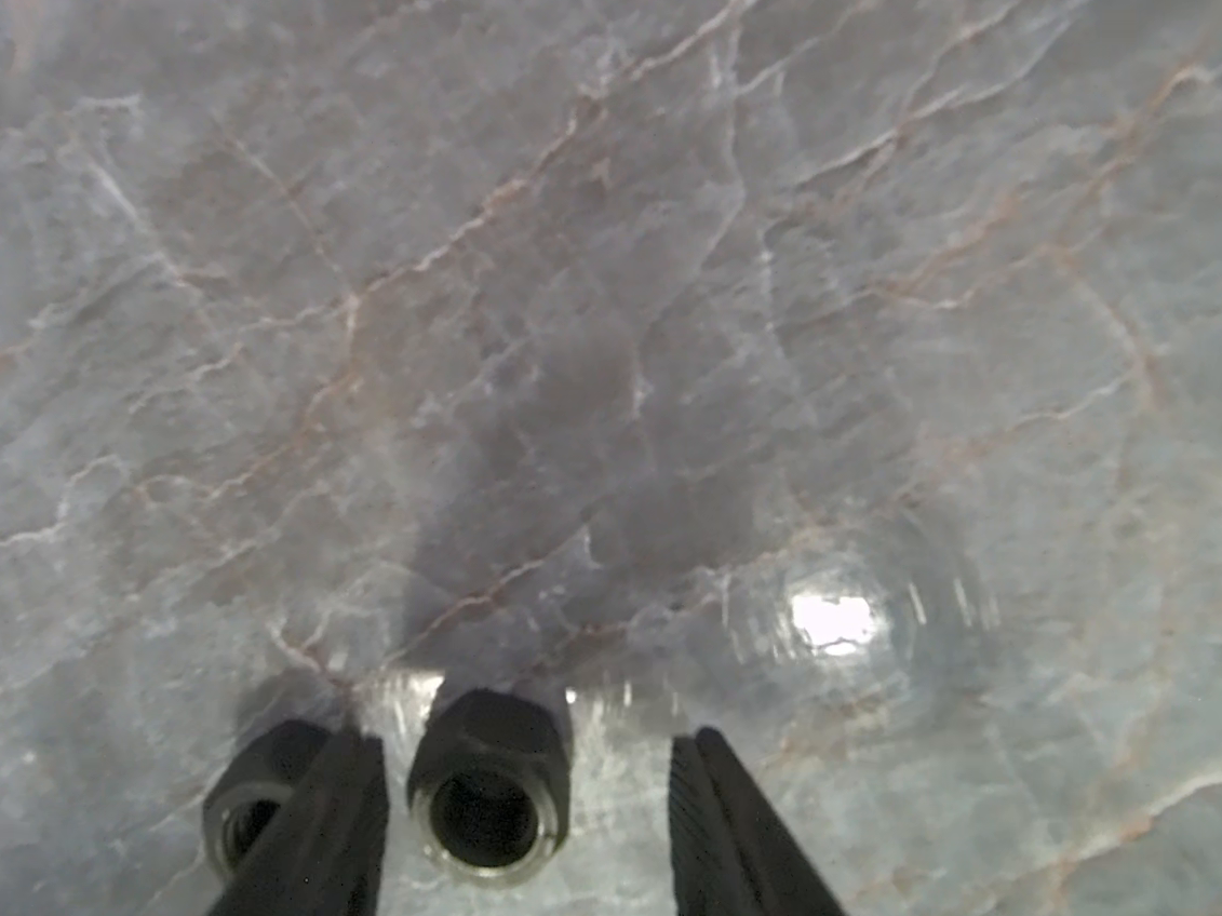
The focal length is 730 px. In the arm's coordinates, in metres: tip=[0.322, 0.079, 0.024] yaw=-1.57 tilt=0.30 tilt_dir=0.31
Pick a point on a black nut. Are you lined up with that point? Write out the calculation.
Black nut: pixel (488, 783)
Where the gripper would land: (521, 771)
Offset right in the picture: about -0.005 m
Offset up in the picture: about -0.006 m
Picture right, in the arm's axes = (cos(yaw), sin(yaw)) = (cos(-1.57), sin(-1.57)) = (0.001, -1.000)
Picture up, in the arm's axes = (-sin(yaw), cos(yaw)) = (1.000, 0.001)
Move = offset right * picture right + offset up * picture up = -0.005 * (0.001, -1.000) + (-0.006) * (1.000, 0.001) = (-0.006, 0.005) m
Target = tip + move = (0.322, 0.079) + (-0.006, 0.005) = (0.316, 0.084) m
Distance to move = sqrt((-0.006)^2 + 0.005^2) = 0.008 m
Lined up (within 0.02 m)? 0.008 < 0.02, so yes
